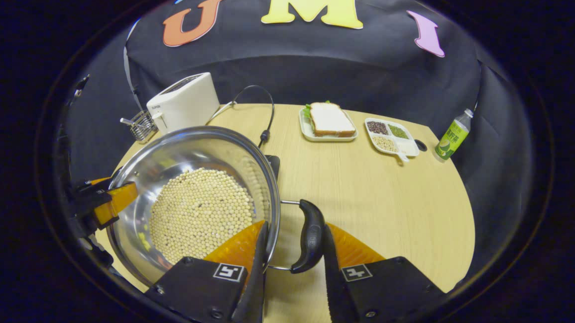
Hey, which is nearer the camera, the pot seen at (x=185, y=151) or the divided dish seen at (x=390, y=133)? The pot.
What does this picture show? A gripper is at a metal pot of pale round beans on a wooden table, with a sandwich, a divided dish, a bottle and a white appliance nearby, against a dark curtain with colourful letters.
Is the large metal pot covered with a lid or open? Open, no lid
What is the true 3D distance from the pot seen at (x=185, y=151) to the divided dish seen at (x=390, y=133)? Approximately 0.498 m.
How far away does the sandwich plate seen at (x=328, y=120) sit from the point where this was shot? Approximately 0.391 m.
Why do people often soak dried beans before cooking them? Soaking softens the beans so they cook faster and more evenly.
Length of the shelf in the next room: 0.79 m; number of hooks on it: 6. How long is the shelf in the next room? The shelf in the next room is 0.79 m long.
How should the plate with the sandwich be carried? Keep it level and move it slowly so the sandwich doesn't slide off.
